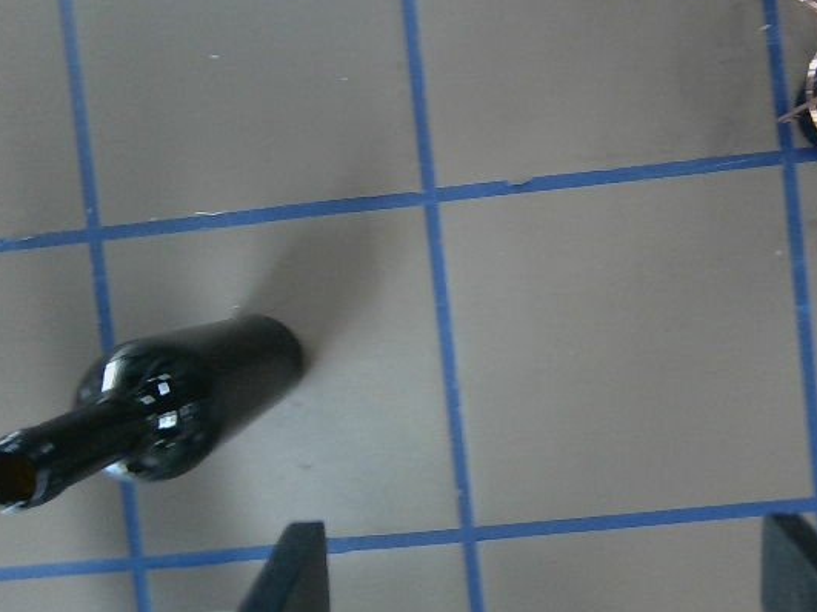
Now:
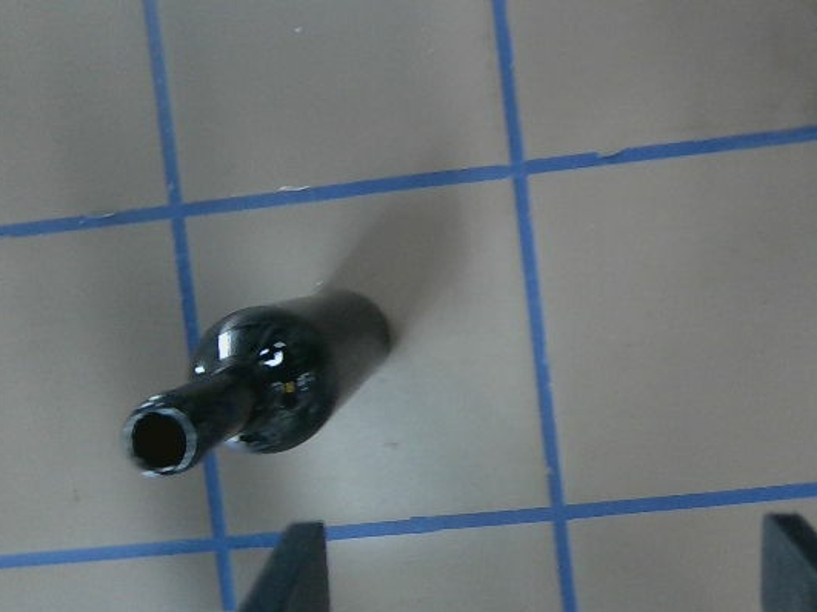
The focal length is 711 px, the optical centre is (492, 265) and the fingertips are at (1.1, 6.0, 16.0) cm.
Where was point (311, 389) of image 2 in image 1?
[196, 419]
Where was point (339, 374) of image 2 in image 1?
[227, 403]
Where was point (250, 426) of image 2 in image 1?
[129, 456]
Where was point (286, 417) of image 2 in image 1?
[171, 446]
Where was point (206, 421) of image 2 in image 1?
[68, 456]
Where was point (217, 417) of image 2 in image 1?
[83, 451]
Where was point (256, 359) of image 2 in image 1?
[137, 391]
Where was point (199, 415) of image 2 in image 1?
[59, 451]
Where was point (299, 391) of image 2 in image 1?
[182, 421]
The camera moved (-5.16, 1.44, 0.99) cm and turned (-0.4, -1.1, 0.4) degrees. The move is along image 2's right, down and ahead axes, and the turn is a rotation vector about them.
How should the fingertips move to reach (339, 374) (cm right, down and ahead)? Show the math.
In image 1: (227, 403)
Lens distortion: small
Without the rotation = (227, 403) rotated by (0.4, 1.1, -0.4) degrees = (244, 399)
Parallax in x = 244 - 339 = -95 px
Pixels from centre = 244 - 492 = -248 px
Depth = (focal length * move right - pixels from centre * move ahead) / parallax = (711 * (-5.16) - (-248) * 0.99) / (-95) = (-3668.76 - (-245.52)) / (-95) = -3423.24 / (-95) = 36.0 cm
Right of the camera = (x - centre x) * depth / focal length = (339 - 492) * 36.0 / 711 = -7.7 cm
Down from the camera = (y - centre y) * depth / focal length = (374 - 265) * 36.0 / 711 = 5.5 cm
Offset = (right, down, depth) - fingertips = (-7.7, 5.5, 36.0) - (1.1, 6.0, 16.0) = (-8.8, -0.5, 20.0) cm
Between the fingers? no
